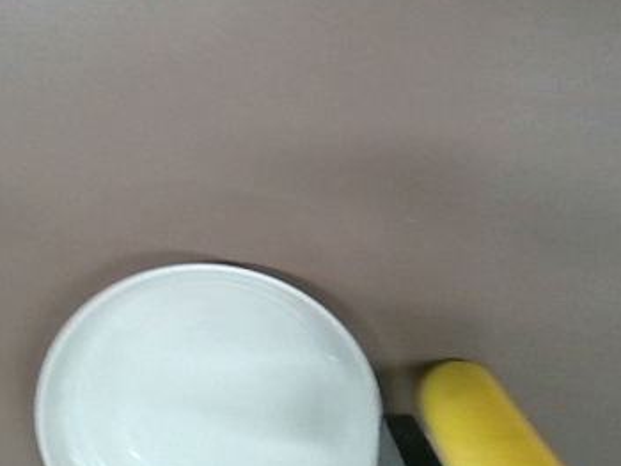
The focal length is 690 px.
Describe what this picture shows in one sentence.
A round white plate or shallow dish and a rounded yellow object rest on a plain brownish-grey surface, with a bit of something dark between them.
I need to know if the point at (x=282, y=169) is closer than 90 centimetres to the camera. (yes/no)
yes
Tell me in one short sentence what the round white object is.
It looks like a plate or shallow dish.
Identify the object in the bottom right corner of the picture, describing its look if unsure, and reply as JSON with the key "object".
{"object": "smooth yellow object with a rounded end"}
Find the depth of the point seen at (x=508, y=452). In cm, please.
That's 33.5 centimetres.
